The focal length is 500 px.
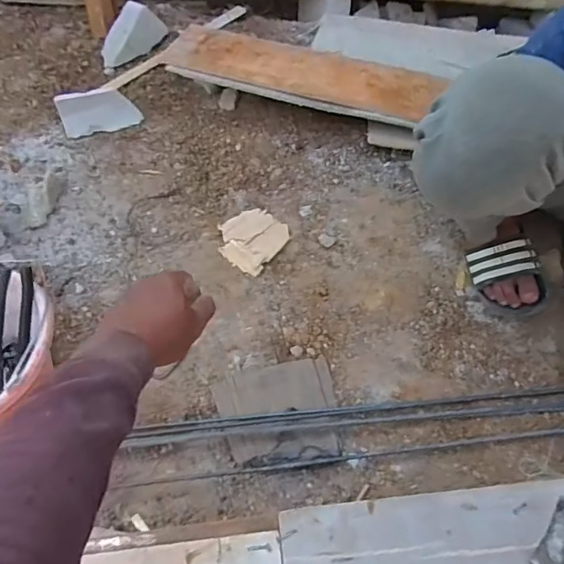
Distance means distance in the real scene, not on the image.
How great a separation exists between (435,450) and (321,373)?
203 millimetres

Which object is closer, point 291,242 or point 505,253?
point 505,253

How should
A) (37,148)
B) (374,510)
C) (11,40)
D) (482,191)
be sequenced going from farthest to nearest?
1. (11,40)
2. (37,148)
3. (374,510)
4. (482,191)

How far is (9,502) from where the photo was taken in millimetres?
241

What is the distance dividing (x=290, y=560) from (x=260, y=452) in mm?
175

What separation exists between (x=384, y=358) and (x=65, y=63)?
109.6 cm

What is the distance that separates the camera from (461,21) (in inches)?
60.38

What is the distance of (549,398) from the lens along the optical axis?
774mm

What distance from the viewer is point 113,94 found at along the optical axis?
1079 mm

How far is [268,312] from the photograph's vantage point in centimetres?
87.2

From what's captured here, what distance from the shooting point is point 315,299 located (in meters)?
0.893

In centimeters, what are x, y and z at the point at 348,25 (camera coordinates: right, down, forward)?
(18.0, -69.7, 134.5)

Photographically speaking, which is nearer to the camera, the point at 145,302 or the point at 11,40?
the point at 145,302

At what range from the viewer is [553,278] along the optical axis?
0.899 m

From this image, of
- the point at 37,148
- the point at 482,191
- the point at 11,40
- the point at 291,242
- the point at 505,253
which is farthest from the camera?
the point at 11,40

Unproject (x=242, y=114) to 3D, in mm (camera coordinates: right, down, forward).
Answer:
(-91, -383, 1135)

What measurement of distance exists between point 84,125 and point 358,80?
613 millimetres

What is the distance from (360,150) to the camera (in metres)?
1.093

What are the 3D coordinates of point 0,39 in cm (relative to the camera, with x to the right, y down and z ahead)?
(-75.4, -65.0, 132.7)

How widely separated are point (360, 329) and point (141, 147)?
0.613m

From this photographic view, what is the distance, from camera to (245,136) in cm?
110.0

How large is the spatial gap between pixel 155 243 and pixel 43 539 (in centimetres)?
74.6

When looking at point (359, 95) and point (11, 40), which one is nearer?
point (359, 95)
